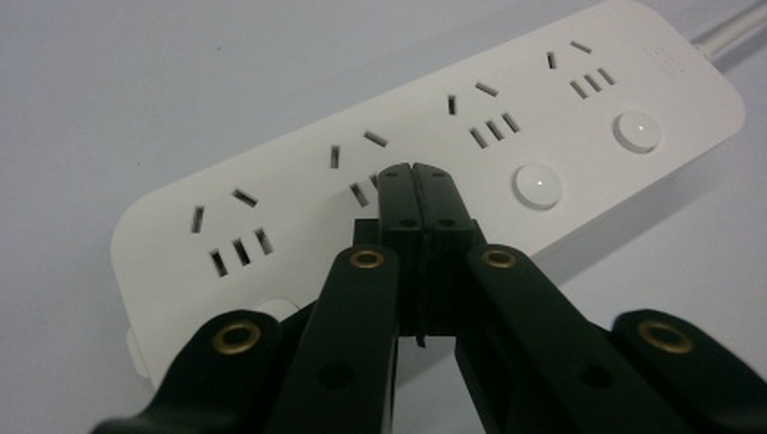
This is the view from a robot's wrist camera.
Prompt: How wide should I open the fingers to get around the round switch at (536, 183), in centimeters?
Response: 1.5 cm

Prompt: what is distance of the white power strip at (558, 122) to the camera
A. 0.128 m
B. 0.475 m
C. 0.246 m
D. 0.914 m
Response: A

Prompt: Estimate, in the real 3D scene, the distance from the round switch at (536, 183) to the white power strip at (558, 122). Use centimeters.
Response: 2.6 cm

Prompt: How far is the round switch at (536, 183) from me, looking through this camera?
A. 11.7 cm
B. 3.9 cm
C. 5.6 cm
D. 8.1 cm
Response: A

